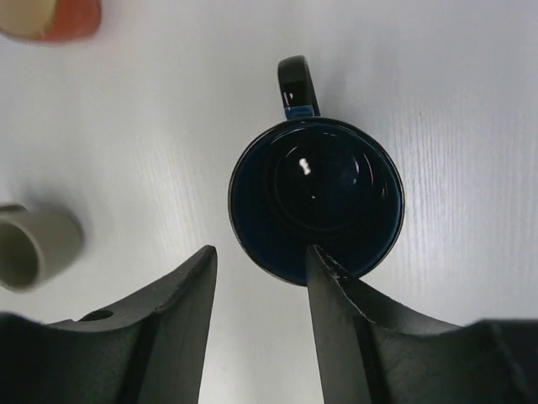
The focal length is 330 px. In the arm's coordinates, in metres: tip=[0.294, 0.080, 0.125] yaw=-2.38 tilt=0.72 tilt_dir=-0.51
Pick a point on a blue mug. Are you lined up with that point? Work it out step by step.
Blue mug: pixel (296, 185)
Where the gripper would land if lowered straight down: (281, 224)
Offset right in the picture ≈ 0.007 m
Offset up in the picture ≈ 0.022 m
Picture right, in the arm's axes = (cos(yaw), sin(yaw)) = (cos(-2.38), sin(-2.38)) = (-0.724, -0.690)
Picture up, in the arm's axes = (-sin(yaw), cos(yaw)) = (0.690, -0.724)
Move = offset right × picture right + offset up × picture up = 0.007 × (-0.724, -0.690) + 0.022 × (0.690, -0.724) = (0.010, -0.021) m
Target = tip + move = (0.294, 0.080) + (0.010, -0.021) = (0.304, 0.059) m
Length of the move = √(0.010² + (-0.021)²) = 0.023 m
Lined up (within 0.02 m)? 0.023 ≥ 0.02, so no
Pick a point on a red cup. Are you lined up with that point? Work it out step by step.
Red cup: pixel (32, 20)
Where the gripper would land if lowered straight down: (281, 224)
Offset right in the picture ≈ -0.174 m
Offset up in the picture ≈ 0.126 m
Picture right, in the arm's axes = (cos(yaw), sin(yaw)) = (cos(-2.38), sin(-2.38)) = (-0.724, -0.690)
Picture up, in the arm's axes = (-sin(yaw), cos(yaw)) = (0.690, -0.724)
Move = offset right × picture right + offset up × picture up = -0.174 × (-0.724, -0.690) + 0.126 × (0.690, -0.724) = (0.213, 0.029) m
Target = tip + move = (0.294, 0.080) + (0.213, 0.029) = (0.507, 0.109) m
Length of the move = √(0.213² + 0.029²) = 0.215 m
Lined up (within 0.02 m)? 0.215 ≥ 0.02, so no
